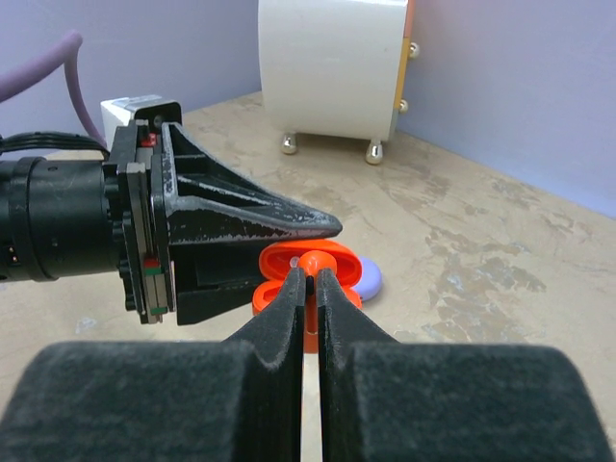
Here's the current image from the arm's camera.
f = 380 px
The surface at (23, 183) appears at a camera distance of 0.16 m.
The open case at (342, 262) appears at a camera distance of 0.17 m.
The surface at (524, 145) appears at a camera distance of 0.53 m.
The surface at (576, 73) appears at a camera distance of 0.45 m.
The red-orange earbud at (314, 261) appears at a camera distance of 0.16 m.
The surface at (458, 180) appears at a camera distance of 0.52 m.
